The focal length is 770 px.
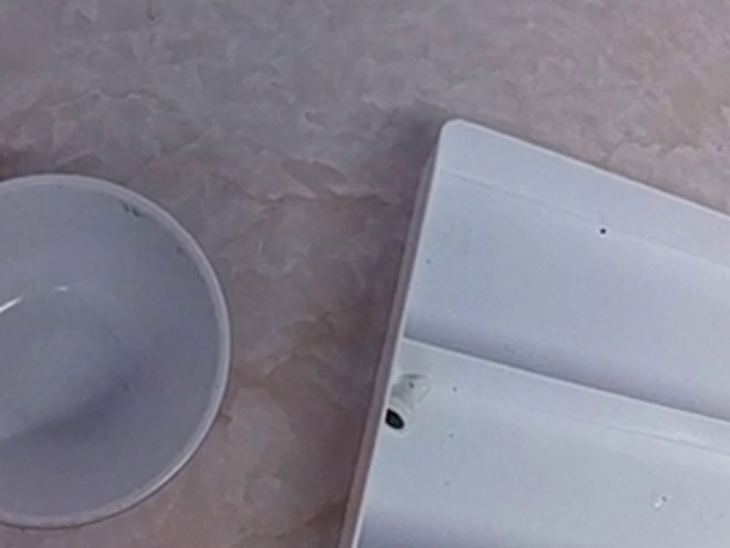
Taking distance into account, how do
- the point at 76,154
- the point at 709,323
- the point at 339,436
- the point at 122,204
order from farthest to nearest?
1. the point at 709,323
2. the point at 76,154
3. the point at 339,436
4. the point at 122,204

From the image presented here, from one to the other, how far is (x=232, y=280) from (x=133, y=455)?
0.096 metres

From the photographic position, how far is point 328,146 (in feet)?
1.129

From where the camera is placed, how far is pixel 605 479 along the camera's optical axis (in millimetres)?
302

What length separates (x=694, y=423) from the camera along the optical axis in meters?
0.306

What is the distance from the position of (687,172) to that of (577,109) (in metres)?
0.072

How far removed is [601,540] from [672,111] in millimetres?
248

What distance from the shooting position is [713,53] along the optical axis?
0.443 m

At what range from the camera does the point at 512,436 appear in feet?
0.989

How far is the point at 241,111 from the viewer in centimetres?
34.2

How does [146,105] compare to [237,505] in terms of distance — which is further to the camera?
[146,105]

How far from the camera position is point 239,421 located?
283 mm

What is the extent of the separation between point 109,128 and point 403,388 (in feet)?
0.556

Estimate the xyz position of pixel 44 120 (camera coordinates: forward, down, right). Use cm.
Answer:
(31.7, -6.7, -14.3)

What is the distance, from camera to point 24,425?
25.0 cm

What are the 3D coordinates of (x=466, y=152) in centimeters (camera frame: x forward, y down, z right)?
(33.5, -5.4, 4.5)

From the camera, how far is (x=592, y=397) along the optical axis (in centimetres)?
29.8

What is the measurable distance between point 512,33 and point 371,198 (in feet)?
0.471

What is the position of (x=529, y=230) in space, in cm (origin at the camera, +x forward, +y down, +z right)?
(34.7, -2.0, 7.6)

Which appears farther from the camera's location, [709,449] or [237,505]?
[709,449]

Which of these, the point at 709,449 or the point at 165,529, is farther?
the point at 709,449

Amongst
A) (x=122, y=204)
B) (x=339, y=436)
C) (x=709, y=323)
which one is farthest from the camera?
(x=709, y=323)

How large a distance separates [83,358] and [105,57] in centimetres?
15.2
